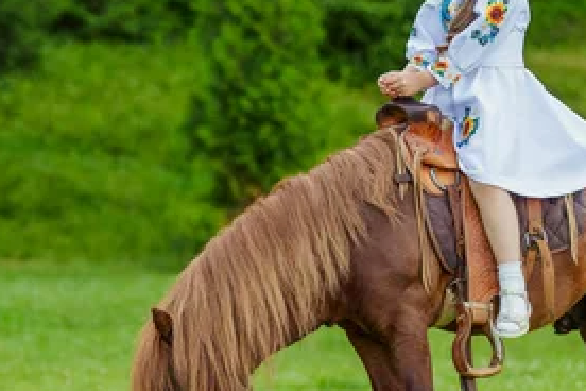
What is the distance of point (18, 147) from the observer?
23.8 meters

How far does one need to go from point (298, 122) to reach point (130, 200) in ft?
11.8

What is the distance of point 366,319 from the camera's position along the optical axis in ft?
20.0

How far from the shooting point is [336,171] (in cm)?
615

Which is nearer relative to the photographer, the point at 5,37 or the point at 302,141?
the point at 302,141

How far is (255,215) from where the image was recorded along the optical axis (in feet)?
19.9

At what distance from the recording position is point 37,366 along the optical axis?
13.9 metres

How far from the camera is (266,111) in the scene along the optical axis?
19782mm

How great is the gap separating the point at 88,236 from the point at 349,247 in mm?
15550

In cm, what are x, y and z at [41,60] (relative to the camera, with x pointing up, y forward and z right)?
(216, 2640, -403)

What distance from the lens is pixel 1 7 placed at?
2532cm

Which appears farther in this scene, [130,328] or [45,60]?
[45,60]

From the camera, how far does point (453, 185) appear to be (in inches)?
243

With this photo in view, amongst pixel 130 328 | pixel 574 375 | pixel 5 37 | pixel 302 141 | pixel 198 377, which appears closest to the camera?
pixel 198 377

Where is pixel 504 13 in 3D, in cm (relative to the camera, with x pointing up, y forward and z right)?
(66, 608, 77)

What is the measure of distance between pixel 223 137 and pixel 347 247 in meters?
14.1

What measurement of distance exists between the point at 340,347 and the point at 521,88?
32.3 feet

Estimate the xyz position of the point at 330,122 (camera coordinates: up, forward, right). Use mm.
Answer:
(897, 20327, 454)

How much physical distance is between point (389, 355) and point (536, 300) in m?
0.59

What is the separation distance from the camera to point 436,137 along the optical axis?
627 centimetres

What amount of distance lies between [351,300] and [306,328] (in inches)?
8.3

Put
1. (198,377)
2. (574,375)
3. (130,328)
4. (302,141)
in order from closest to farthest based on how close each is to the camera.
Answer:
1. (198,377)
2. (574,375)
3. (130,328)
4. (302,141)

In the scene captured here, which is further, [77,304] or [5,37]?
[5,37]
